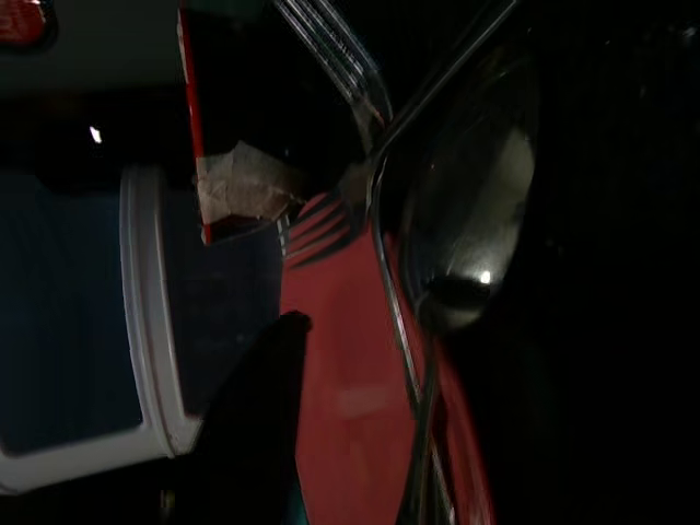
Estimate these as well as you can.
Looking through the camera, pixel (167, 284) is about 30 cm away.
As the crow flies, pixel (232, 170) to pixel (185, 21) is 7 cm.
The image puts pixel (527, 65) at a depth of 7 cm.
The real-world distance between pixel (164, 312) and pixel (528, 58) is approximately 28 cm.
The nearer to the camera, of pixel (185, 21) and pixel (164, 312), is pixel (185, 21).
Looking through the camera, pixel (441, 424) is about 9 cm away.
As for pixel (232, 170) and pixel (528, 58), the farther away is pixel (232, 170).
